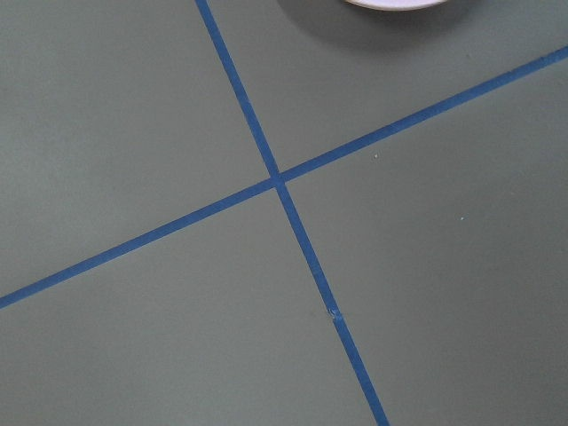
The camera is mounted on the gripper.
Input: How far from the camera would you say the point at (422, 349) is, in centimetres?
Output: 37.5 cm
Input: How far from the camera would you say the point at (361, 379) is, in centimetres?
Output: 37.8 cm
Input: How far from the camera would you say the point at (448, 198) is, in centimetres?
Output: 37.8 cm
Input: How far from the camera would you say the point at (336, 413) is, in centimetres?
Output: 37.9 cm
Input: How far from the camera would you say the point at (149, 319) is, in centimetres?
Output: 39.8 cm
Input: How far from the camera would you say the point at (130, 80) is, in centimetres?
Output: 40.8 cm
